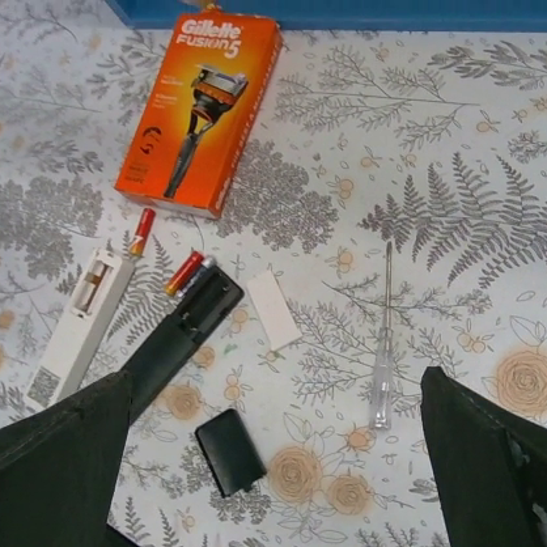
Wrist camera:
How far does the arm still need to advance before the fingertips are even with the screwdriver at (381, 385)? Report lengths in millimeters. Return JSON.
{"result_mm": 117}

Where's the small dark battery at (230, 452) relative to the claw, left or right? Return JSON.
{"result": "left"}

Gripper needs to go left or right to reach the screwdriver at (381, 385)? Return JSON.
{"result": "right"}

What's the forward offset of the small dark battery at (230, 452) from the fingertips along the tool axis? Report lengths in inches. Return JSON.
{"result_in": 3.5}

